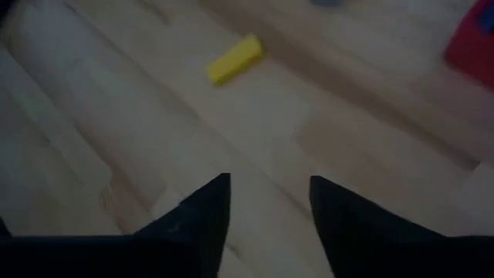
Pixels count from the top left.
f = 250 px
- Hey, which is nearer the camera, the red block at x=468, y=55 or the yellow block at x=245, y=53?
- the red block
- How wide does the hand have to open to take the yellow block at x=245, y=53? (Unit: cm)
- Something like 2.8 cm.
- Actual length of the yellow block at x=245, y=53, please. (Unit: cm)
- Around 7.3 cm long.
